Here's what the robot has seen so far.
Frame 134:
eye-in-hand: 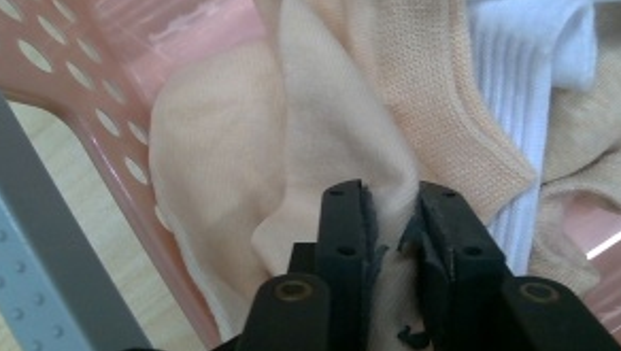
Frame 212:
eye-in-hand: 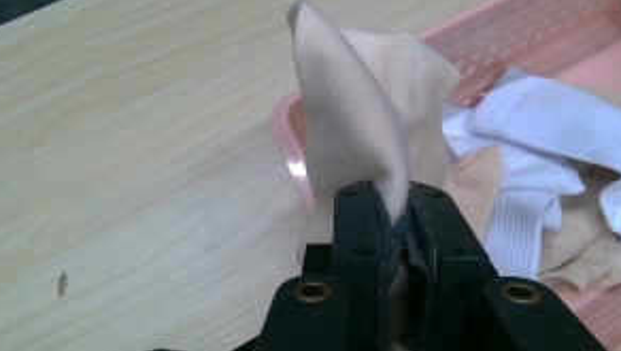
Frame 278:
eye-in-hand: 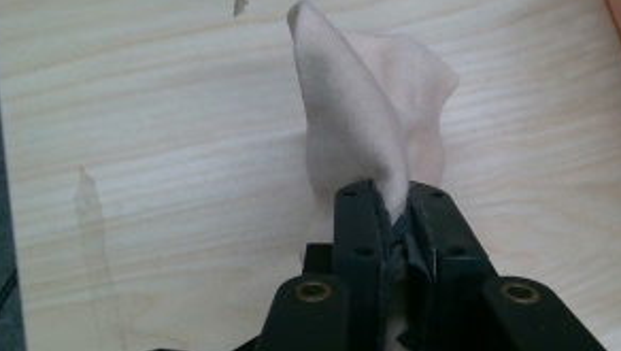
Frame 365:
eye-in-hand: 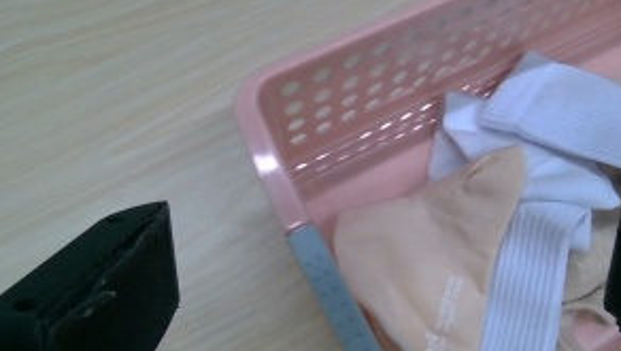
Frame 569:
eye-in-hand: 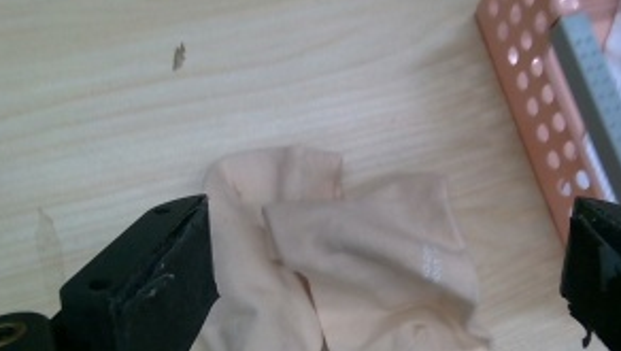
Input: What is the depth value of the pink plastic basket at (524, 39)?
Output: About 22.7 centimetres.
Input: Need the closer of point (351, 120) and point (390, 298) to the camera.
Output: Point (390, 298).
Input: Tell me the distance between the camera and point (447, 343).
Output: About 21.2 centimetres.
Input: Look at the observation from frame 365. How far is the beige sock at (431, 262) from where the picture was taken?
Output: About 22.6 centimetres.
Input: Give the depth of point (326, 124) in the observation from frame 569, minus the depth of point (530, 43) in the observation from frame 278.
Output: 4.0 centimetres.
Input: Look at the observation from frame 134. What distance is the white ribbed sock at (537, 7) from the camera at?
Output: About 11.0 centimetres.
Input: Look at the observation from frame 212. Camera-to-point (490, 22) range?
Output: About 27.6 centimetres.
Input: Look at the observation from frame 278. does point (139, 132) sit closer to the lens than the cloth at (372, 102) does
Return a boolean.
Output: False
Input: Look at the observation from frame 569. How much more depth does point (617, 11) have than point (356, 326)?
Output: About 5.7 centimetres.
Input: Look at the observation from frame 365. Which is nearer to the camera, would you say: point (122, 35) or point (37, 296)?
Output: Point (37, 296).
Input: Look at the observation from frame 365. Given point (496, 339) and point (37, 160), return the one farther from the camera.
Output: Point (37, 160).
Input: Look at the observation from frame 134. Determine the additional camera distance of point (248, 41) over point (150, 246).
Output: About 5.5 centimetres.
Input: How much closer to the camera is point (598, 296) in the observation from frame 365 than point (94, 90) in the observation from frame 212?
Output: 14.8 centimetres.
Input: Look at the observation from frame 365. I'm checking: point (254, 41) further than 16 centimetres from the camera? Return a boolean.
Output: True
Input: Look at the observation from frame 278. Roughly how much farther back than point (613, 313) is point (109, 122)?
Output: About 3.2 centimetres.
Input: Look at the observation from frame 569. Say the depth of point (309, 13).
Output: About 27.0 centimetres.
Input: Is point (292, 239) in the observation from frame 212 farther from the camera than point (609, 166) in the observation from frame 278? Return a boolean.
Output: True
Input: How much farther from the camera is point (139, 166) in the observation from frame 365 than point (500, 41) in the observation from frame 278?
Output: 5.7 centimetres.
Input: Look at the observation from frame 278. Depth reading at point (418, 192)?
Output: About 11.1 centimetres.
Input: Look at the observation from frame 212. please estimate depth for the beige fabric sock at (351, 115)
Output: About 11.0 centimetres.
